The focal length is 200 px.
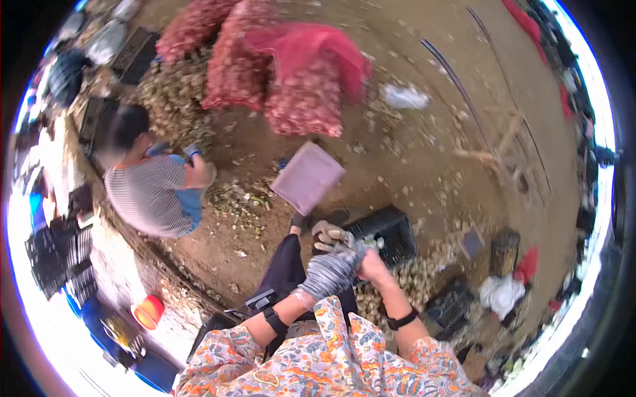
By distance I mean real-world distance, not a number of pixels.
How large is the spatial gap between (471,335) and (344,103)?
323.4 cm

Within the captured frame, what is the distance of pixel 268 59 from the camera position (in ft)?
2.849

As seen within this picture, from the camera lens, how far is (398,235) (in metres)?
1.170

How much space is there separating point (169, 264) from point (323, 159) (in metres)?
1.366

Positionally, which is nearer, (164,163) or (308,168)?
(164,163)

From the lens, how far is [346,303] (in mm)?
518

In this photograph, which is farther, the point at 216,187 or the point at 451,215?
the point at 451,215

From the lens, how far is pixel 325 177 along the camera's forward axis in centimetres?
97.7

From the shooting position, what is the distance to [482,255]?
4.750 feet

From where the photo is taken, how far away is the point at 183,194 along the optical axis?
0.819m

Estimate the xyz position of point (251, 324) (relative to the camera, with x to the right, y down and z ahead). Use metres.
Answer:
(-0.129, 0.239, 0.329)

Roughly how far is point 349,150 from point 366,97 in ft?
1.124

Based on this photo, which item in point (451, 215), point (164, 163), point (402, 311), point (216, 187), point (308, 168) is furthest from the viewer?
point (451, 215)

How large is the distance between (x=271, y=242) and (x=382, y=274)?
3.228 feet

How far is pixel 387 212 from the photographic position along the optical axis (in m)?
1.125

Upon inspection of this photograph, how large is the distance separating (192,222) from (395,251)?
1.241 meters

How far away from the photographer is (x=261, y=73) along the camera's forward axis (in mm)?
854

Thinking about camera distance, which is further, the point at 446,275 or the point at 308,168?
the point at 446,275

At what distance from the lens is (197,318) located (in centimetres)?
128.9

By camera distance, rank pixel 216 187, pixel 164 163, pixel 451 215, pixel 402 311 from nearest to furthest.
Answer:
pixel 402 311
pixel 164 163
pixel 216 187
pixel 451 215

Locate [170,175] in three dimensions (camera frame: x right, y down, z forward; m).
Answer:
(-0.590, -0.105, 0.660)

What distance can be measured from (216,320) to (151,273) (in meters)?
0.670

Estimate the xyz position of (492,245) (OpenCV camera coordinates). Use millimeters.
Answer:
(1712, 429, 1389)
